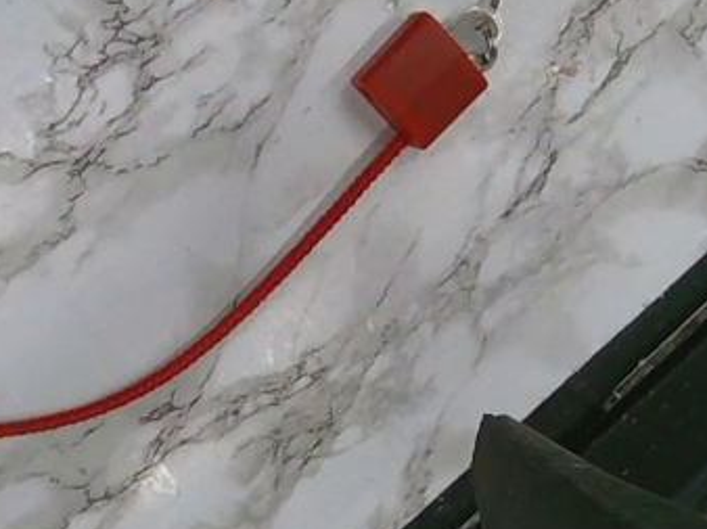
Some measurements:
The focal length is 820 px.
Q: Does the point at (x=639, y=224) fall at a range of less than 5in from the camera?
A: no
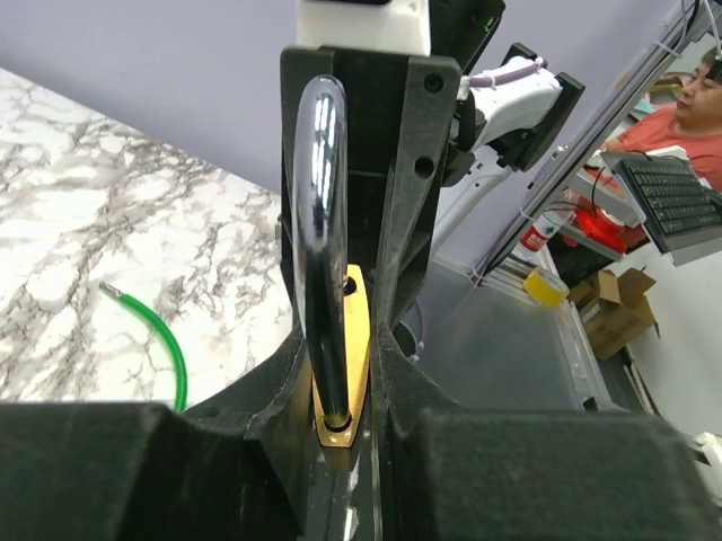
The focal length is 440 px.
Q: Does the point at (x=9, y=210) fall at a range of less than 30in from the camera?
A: yes
